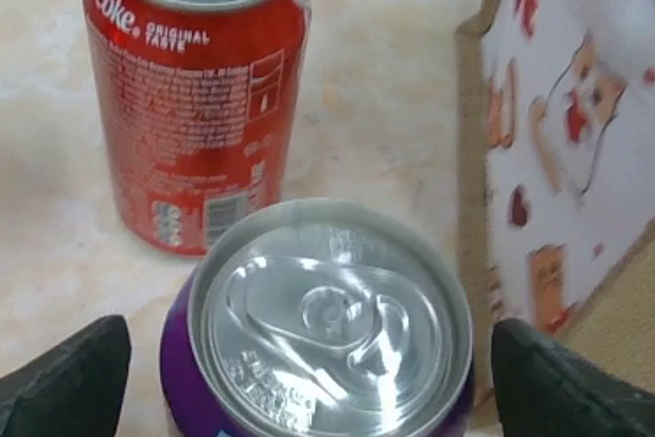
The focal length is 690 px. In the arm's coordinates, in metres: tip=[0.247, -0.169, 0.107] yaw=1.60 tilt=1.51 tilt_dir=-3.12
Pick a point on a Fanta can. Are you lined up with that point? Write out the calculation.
Fanta can: at (321, 388)
Going straight down, the gripper lands at: (311, 336)
Error right in the image ~ -0.001 m
Error up in the image ~ -0.023 m
Image right, in the arm's axes = (cos(yaw), sin(yaw)) = (cos(1.60), sin(1.60)) = (-0.029, 1.000)
Image up, in the arm's axes = (-sin(yaw), cos(yaw)) = (-1.000, -0.029)
Move = error right * image right + error up * image up = -0.001 * (-0.029, 1.000) + (-0.023) * (-1.000, -0.029) = (0.023, 0.000) m
Target = tip + move = (0.247, -0.169) + (0.023, 0.000) = (0.270, -0.169) m
Distance to move = sqrt(0.023**2 + 0.000**2) = 0.023 m
Lined up (within 0.02 m)? 0.023 >= 0.02, so no
